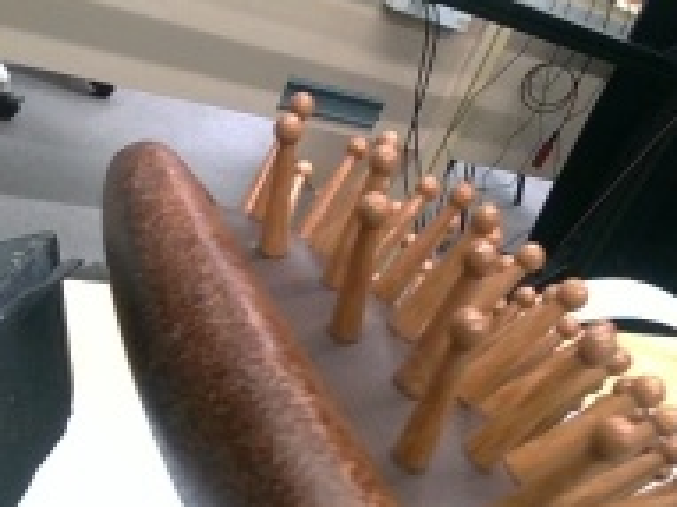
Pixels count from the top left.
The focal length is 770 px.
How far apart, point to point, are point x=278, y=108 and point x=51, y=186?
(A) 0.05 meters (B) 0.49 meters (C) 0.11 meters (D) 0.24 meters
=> (B)
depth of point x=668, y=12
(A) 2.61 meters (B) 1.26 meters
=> (B)
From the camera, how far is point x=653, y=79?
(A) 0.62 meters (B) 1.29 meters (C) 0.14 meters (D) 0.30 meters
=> (B)
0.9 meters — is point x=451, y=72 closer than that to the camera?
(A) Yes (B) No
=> (B)
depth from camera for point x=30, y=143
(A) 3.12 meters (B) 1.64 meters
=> (B)
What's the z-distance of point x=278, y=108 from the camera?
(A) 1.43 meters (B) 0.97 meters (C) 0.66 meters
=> (A)
